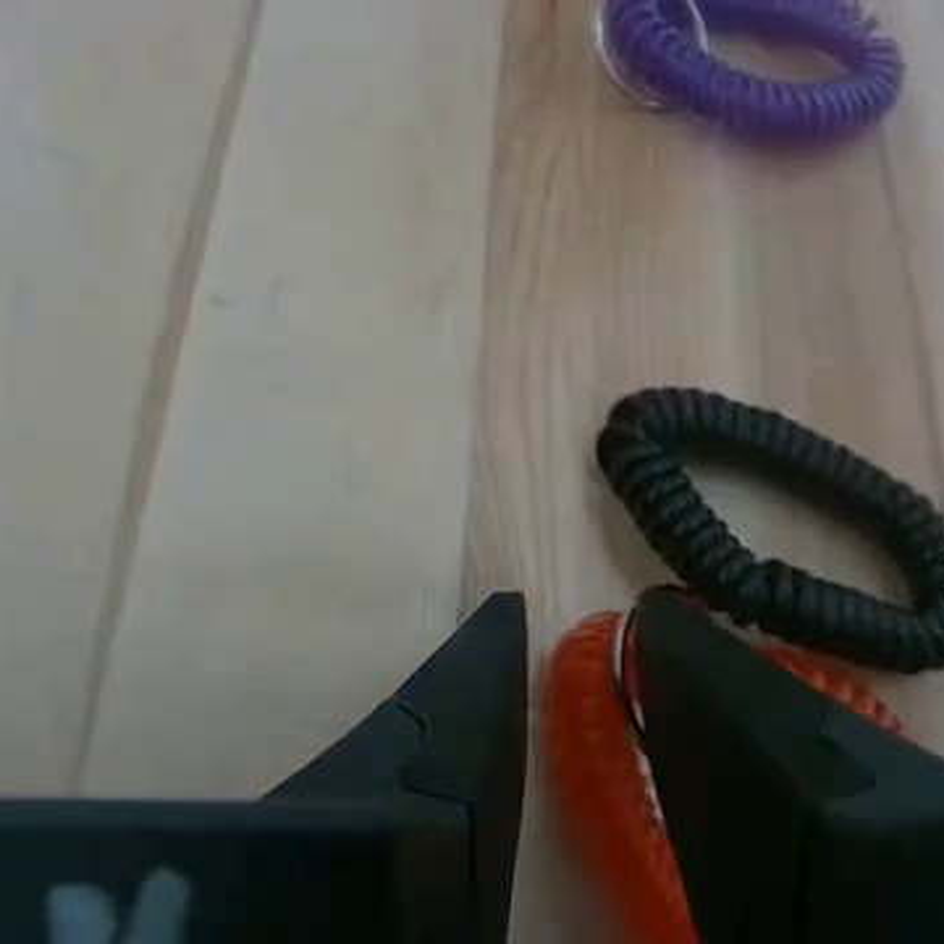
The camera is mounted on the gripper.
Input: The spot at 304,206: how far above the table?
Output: 0.0 cm.
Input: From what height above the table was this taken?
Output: 11.3 cm.
